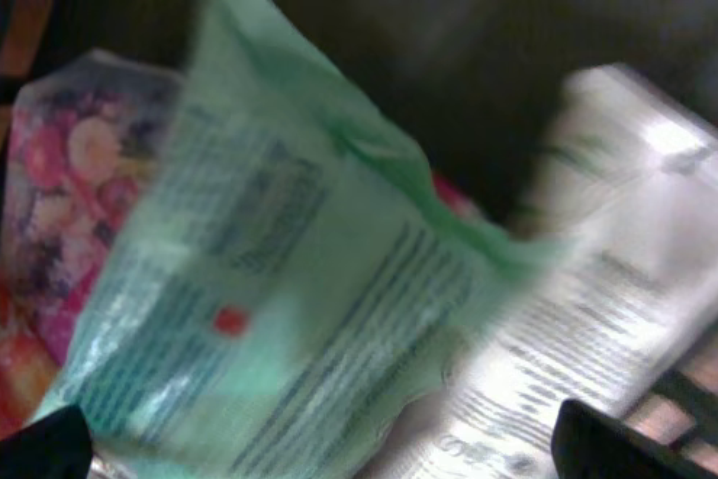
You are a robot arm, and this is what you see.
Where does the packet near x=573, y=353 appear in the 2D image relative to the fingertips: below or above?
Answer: Above.
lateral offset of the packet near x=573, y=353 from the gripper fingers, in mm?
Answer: Right: 74 millimetres.
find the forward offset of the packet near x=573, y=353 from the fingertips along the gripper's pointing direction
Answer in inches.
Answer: 1.6 inches.
